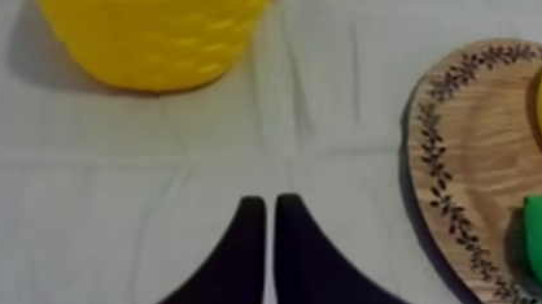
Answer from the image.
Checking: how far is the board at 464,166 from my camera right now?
0.377 metres
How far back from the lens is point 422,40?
0.467 metres
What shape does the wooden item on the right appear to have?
It appears to be round, although only part of it is visible.
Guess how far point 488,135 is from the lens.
0.397 metres
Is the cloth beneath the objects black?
No, it is whitish.
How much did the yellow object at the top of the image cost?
The price of the yellow object cannot be determined from the photo.
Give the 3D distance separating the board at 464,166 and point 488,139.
0.041 metres
